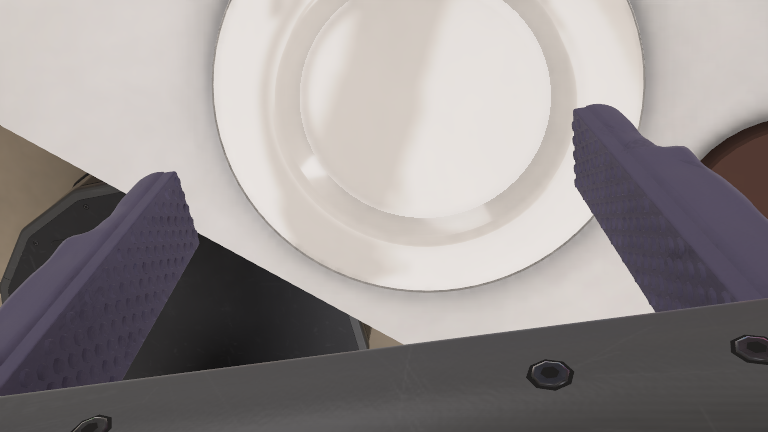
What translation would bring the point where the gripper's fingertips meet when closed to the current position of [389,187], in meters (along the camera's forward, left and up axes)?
(0.149, -0.005, 0.004)

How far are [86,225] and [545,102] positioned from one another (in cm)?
81.7

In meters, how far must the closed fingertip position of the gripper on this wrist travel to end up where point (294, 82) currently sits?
0.141

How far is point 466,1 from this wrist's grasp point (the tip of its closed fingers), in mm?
139

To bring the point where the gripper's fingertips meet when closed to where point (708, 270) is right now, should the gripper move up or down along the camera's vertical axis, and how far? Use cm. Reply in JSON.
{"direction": "down", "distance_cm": 1.9}

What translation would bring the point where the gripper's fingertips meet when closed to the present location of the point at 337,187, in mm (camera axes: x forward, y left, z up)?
(149, 22, 4)

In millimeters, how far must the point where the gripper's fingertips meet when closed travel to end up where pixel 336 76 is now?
137

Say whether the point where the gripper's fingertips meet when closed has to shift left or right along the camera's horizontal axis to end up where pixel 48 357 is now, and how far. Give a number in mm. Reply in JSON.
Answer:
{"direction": "left", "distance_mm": 57}

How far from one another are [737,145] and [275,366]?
295 mm

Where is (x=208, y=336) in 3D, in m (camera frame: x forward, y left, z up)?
(1.022, 0.276, -0.189)

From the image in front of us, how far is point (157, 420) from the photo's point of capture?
0.235ft

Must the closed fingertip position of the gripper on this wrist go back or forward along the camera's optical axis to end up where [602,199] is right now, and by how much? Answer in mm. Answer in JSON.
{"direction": "back", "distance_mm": 28}

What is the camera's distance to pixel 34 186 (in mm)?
1208

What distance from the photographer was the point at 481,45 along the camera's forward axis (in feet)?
0.976

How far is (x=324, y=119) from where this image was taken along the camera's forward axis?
1.048ft

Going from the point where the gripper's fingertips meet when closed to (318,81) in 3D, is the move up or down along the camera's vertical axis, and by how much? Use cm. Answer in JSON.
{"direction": "up", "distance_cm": 5.4}

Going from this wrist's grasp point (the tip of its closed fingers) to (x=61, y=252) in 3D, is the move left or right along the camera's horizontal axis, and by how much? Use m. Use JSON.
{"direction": "left", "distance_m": 0.070}

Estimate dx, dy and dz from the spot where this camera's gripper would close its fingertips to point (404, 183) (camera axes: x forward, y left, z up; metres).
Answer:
(0.147, -0.013, 0.006)

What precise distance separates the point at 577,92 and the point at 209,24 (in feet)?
0.572

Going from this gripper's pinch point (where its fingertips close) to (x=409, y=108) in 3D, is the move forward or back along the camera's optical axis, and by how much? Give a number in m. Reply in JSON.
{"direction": "forward", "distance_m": 0.128}
